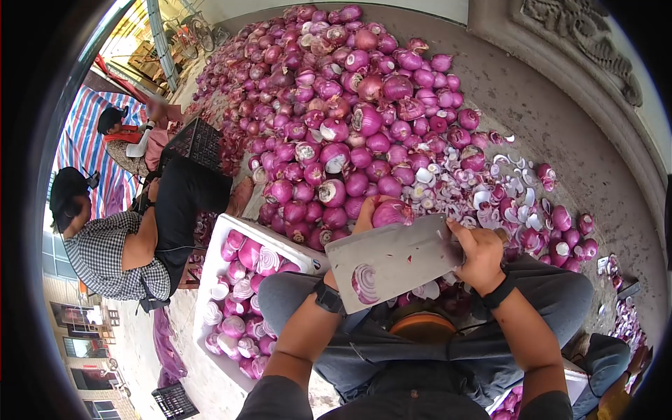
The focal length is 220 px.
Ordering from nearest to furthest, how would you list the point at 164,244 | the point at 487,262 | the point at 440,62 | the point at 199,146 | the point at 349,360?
the point at 487,262
the point at 349,360
the point at 164,244
the point at 440,62
the point at 199,146

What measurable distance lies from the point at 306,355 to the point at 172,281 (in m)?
0.65

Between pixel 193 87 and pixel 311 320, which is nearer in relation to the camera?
pixel 311 320

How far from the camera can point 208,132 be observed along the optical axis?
929 millimetres

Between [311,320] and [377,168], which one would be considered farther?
[377,168]

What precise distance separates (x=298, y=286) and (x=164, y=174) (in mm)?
622

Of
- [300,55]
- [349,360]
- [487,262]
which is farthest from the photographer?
[300,55]

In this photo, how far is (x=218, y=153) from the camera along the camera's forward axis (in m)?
1.01

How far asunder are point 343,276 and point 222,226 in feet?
1.95

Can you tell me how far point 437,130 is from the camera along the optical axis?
0.71 metres

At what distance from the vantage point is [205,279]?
0.63 metres

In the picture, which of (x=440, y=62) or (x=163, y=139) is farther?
(x=163, y=139)

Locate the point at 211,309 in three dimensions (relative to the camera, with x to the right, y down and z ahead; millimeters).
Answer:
(-536, 326, 626)

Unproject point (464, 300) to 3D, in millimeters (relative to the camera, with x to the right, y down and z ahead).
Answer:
(377, 270, 636)

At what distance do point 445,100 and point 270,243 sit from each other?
79.2cm

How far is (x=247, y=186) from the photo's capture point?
36.80 inches

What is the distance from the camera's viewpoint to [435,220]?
315 millimetres

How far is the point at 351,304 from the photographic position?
0.23 m

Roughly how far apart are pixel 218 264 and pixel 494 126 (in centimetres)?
122.3

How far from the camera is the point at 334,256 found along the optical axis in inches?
9.69

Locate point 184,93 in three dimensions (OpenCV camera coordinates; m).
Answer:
(-2.029, -1.527, 1.582)

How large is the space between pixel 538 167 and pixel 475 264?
72.6cm

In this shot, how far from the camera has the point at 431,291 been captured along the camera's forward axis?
61.1 cm
